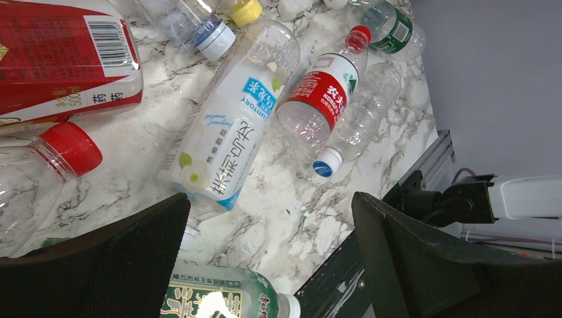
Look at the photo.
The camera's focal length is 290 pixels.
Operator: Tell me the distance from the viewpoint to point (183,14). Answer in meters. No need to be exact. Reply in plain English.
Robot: Looks like 0.23 m.
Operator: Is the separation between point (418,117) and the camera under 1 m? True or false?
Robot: true
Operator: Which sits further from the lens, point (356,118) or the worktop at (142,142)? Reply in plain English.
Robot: Point (356,118), I'd say.
